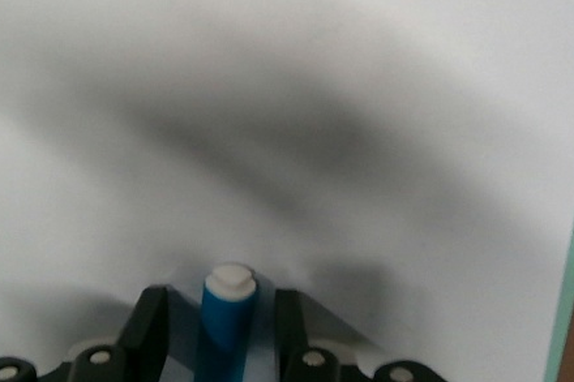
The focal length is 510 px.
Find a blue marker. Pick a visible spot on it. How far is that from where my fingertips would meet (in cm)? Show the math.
Where the fingertips would meet: pixel (224, 321), depth ≈ 16.4 cm
Blue marker: pixel (230, 291), depth ≈ 15.1 cm
Forward = object depth − fingertip depth = 15.1 − 16.4 = -1.3 cm
Right of the fingertips ≈ 0.3 cm
Down from the fingertips ≈ -1.4 cm
Straight-line distance = √(forward² + right² + down²) = √((-1.3)² + 0.3² + (-1.4)²) = 1.9 cm
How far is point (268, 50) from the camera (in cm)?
14.5
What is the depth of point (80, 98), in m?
0.151
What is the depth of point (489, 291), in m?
0.155
